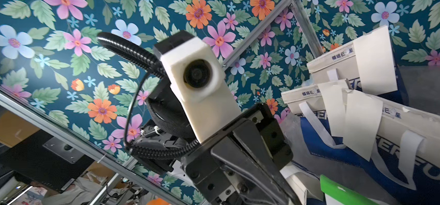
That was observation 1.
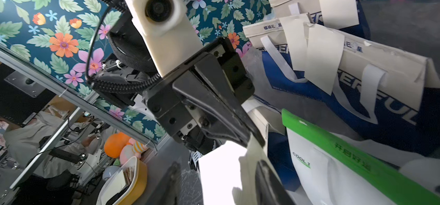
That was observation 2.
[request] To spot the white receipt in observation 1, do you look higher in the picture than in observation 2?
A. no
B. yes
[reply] A
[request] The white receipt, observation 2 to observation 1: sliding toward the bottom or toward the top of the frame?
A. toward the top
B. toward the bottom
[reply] B
